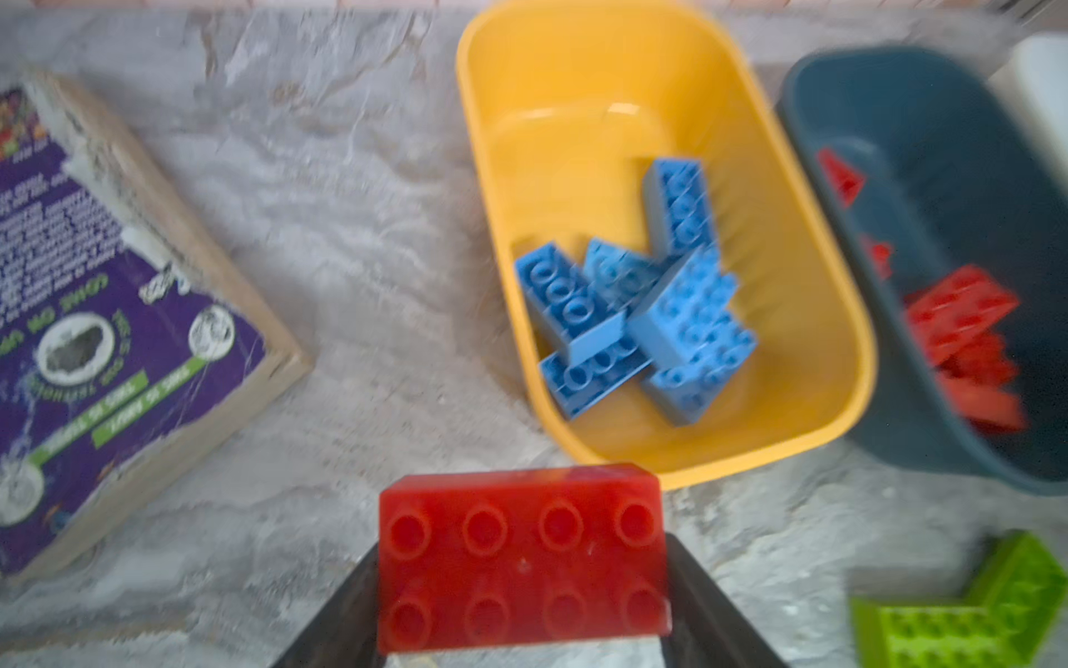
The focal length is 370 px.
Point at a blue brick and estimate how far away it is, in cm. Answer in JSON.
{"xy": [573, 314], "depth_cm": 18.7}
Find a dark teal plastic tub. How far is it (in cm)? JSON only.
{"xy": [958, 198], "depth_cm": 26.0}
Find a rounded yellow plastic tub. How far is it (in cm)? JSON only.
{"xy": [598, 87], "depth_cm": 25.7}
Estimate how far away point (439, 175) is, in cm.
24.4
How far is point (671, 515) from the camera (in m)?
0.204
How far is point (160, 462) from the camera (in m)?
0.163
